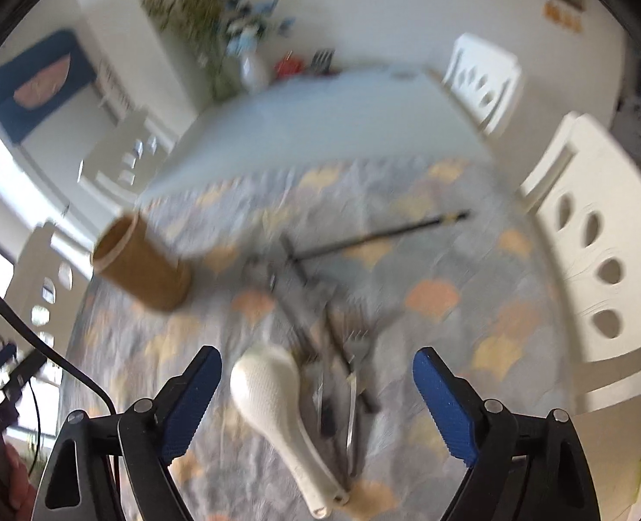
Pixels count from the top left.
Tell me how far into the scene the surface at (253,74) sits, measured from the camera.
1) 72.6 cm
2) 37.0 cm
1)
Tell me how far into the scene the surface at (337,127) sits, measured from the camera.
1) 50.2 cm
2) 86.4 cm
1)
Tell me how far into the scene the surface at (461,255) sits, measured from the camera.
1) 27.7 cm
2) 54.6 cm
1)
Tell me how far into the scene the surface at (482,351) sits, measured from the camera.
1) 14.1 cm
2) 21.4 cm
2)
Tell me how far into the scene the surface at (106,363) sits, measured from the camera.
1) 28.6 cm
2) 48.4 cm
1)
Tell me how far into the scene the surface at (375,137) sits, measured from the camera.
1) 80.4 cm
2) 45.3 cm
2)
